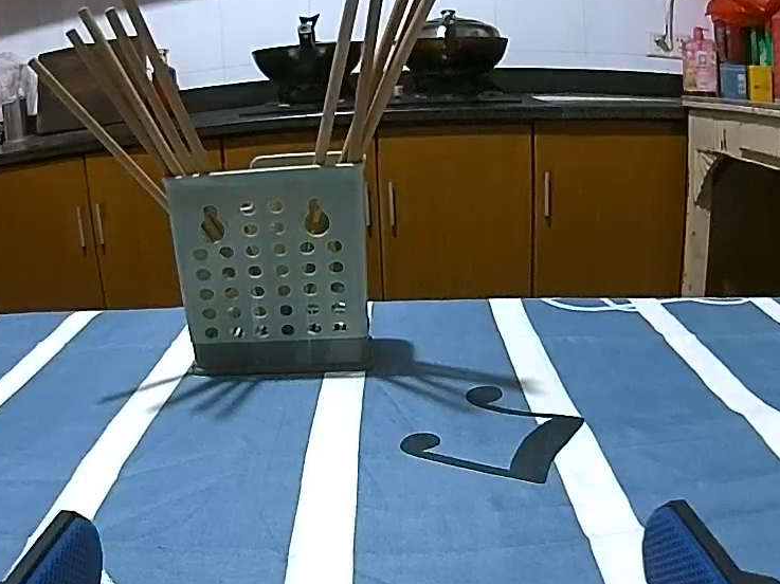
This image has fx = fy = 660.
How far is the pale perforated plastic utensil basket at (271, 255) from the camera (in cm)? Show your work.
True span ~ 12.9 cm
Edges: (178, 267), (365, 260)
Span in pixels = sqrt((365 - 178)**2 + (267 - 260)**2) = 187 px
Depth = focal length * true span / span in pixels = 660 * 12.9 / 187 = 45.5 cm
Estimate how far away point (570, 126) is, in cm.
150.2
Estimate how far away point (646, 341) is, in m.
0.486
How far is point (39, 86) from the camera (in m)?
1.997
